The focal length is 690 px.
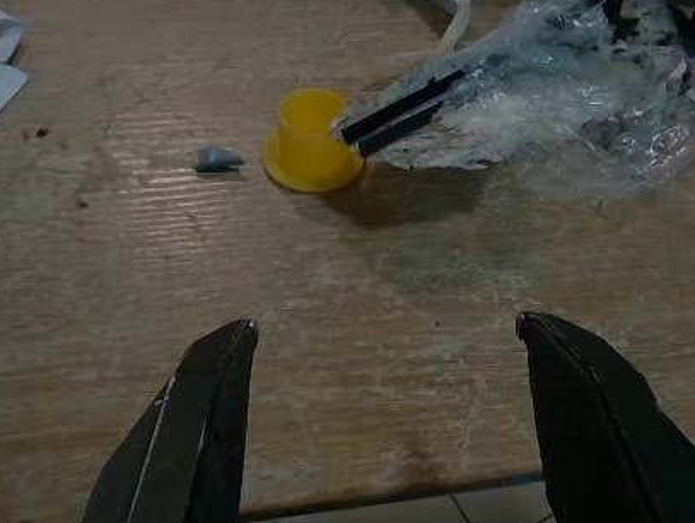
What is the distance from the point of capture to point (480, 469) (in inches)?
6.15

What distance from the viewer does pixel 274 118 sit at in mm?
221

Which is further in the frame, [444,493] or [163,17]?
[163,17]

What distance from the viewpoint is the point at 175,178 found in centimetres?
20.2

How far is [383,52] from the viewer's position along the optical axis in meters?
0.246

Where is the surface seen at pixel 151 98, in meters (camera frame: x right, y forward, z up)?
(-0.063, 0.222, 0.052)

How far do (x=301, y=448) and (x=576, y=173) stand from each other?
0.120 m

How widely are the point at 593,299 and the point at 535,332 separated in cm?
8.7

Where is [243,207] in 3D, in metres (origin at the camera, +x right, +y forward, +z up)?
(-0.030, 0.197, 0.015)

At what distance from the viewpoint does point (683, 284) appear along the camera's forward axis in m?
0.191

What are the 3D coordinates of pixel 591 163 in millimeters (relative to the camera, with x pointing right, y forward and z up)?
(75, 216, 30)

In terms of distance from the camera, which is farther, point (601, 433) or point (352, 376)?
point (352, 376)

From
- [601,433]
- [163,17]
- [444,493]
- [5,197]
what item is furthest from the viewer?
[163,17]

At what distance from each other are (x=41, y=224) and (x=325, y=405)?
0.302 ft

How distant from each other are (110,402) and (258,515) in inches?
1.66

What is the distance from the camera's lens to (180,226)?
19.1 centimetres

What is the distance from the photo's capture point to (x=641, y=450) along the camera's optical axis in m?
0.077

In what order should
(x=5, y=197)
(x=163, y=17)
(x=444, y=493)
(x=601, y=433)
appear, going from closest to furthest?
(x=601, y=433) < (x=444, y=493) < (x=5, y=197) < (x=163, y=17)

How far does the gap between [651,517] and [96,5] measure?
0.248 meters

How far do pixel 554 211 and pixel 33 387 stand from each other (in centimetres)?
14.6

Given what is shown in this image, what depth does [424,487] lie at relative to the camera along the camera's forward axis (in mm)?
153

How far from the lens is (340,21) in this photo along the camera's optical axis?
25.6 centimetres
